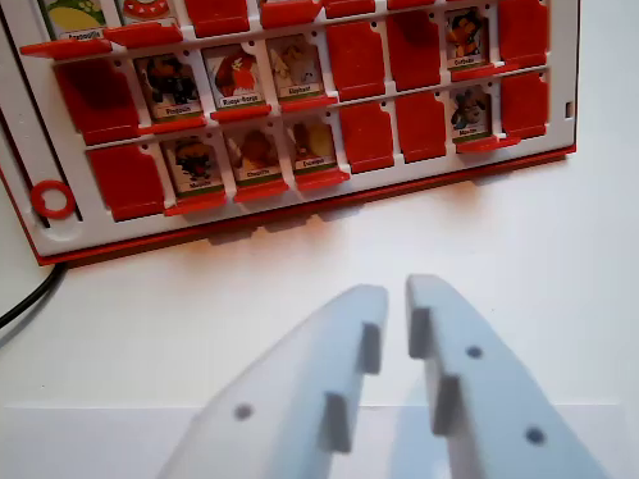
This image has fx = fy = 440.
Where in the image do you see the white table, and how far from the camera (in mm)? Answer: (633, 206), 249 mm
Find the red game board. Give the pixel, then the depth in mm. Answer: (366, 129), 241 mm
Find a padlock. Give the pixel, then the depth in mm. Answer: can't see any padlock
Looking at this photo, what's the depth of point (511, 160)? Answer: 258 mm
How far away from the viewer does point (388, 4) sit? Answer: 220 mm
